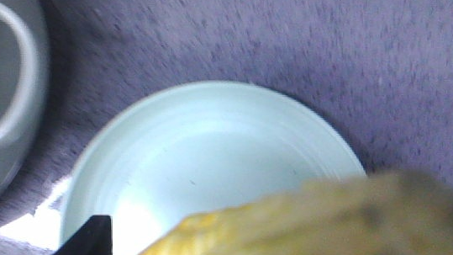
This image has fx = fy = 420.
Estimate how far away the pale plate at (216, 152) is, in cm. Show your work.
Physical size ≈ 17.4 cm
Opposite edges: (62, 221), (310, 111)
Apparent size = sqrt((310 - 62)^2 + (221 - 111)^2) = 271 px
Distance from the camera = focal length * physical size / apparent size = 420 * 17.4 / 271 = 27.0 cm
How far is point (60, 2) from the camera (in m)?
0.31
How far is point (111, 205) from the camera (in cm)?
28.6
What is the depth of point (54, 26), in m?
0.31
